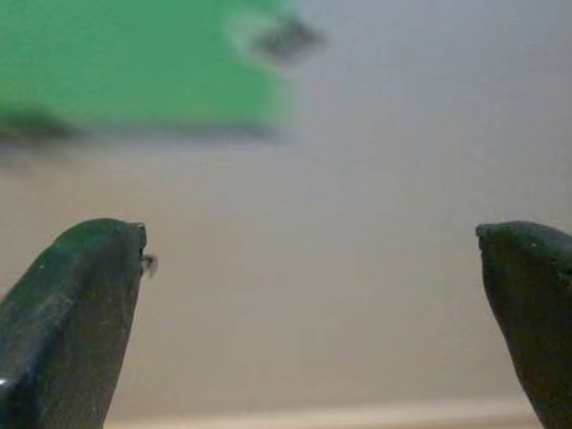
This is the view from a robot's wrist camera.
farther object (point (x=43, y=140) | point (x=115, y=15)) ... point (x=43, y=140)
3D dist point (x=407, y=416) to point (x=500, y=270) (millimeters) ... 847
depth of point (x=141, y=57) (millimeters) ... 399
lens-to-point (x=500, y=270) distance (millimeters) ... 94
